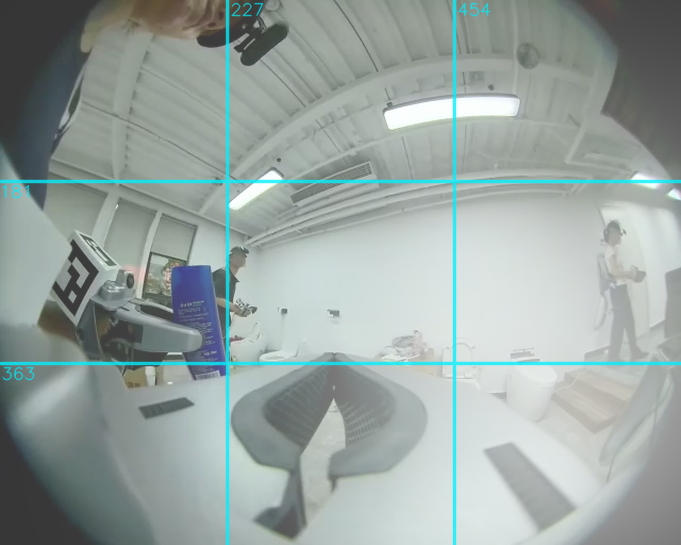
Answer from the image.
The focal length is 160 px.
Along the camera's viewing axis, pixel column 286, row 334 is 8 feet out.
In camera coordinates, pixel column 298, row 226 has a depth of 9 feet.
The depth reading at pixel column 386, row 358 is 4 feet.
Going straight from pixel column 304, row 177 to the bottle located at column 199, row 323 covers 8 feet.
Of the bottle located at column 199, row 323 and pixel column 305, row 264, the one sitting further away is pixel column 305, row 264.
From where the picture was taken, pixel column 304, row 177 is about 7 feet away.
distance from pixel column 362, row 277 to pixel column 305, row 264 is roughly 4 feet
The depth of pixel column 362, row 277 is 7 feet.
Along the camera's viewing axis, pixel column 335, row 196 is 7 feet out.
